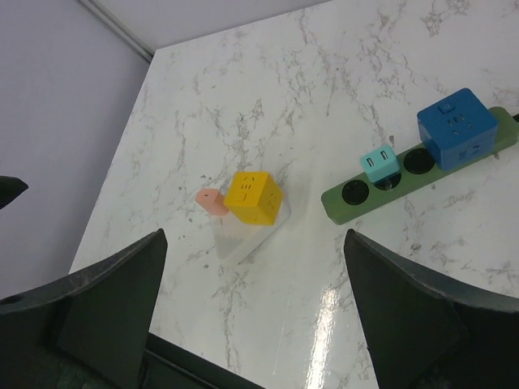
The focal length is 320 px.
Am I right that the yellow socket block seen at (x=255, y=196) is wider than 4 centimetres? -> Yes
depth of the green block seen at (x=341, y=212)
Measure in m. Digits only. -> 0.438
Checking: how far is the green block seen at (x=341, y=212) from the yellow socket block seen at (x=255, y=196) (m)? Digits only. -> 0.122
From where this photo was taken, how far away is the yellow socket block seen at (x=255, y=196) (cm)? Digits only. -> 44.3
